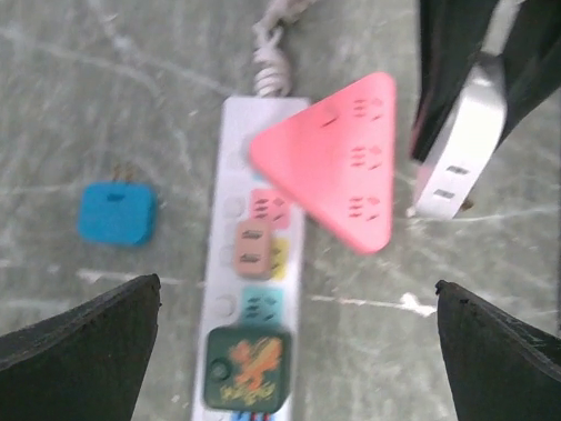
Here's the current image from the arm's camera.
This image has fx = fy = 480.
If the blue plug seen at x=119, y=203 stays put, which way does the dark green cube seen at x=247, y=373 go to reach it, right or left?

left

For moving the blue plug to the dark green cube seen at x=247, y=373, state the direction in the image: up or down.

down

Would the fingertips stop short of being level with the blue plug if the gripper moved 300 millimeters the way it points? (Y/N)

N

